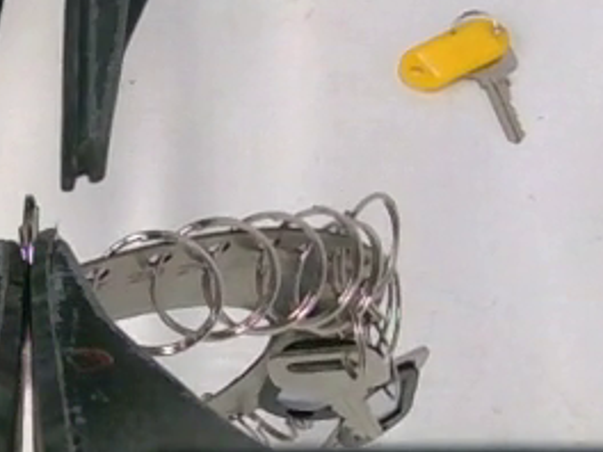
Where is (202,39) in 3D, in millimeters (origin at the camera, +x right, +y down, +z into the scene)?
(-46, -86, 451)

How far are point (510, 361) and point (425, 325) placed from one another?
3.1 cm

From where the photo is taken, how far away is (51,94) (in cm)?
43.5

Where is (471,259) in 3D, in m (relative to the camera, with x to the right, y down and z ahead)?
(0.061, 0.011, 0.408)

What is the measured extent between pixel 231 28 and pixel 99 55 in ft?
1.002

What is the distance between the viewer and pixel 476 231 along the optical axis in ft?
1.358

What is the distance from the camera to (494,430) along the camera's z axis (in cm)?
37.9

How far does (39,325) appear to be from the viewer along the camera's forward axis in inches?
4.18

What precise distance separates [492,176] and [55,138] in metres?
0.180

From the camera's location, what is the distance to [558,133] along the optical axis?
437mm

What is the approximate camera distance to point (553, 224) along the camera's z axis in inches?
16.44

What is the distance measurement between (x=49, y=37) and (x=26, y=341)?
1.215ft

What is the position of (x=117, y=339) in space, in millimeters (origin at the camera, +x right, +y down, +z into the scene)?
(-19, 12, 104)

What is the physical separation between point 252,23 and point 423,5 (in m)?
0.076

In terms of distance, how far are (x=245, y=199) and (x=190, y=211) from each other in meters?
0.023

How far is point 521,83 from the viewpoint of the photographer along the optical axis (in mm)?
448

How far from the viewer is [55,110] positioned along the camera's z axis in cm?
44.0

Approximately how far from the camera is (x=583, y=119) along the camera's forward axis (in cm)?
44.0
